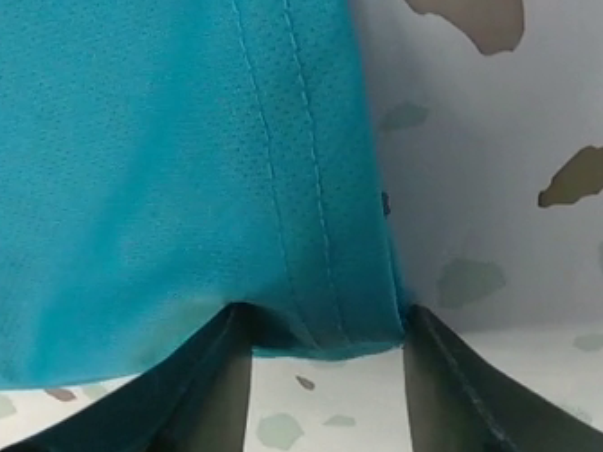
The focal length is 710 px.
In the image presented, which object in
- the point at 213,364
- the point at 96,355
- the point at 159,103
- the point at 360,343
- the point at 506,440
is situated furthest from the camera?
the point at 96,355

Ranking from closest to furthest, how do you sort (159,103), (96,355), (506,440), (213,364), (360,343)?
(506,440) < (213,364) < (159,103) < (360,343) < (96,355)

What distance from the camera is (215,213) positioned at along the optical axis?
0.14 m

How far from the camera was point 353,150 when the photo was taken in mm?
123

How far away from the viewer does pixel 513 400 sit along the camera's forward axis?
91mm

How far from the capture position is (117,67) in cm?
12.7

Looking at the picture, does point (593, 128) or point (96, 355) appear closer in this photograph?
point (593, 128)

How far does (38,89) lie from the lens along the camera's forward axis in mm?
133

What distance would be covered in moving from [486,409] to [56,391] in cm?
14.1

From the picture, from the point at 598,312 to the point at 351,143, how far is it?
6.0cm

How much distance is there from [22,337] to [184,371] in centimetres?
8.5

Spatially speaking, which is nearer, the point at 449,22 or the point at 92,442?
the point at 92,442

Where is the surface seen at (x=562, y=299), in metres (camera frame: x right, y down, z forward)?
(0.051, 0.014, 0.137)

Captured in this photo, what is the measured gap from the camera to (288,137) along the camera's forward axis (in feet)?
0.41

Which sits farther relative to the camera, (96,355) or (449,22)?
(96,355)

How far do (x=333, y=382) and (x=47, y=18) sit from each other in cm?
9.8

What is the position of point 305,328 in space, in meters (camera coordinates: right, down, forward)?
(0.001, 0.021, 0.148)

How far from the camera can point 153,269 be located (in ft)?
0.49

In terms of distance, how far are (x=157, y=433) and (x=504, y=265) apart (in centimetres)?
7.9

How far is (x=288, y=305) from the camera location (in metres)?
0.14

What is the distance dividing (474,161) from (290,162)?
0.03m

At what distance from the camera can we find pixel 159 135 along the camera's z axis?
0.13m

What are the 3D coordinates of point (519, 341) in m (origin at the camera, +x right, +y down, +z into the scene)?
(0.046, 0.024, 0.146)
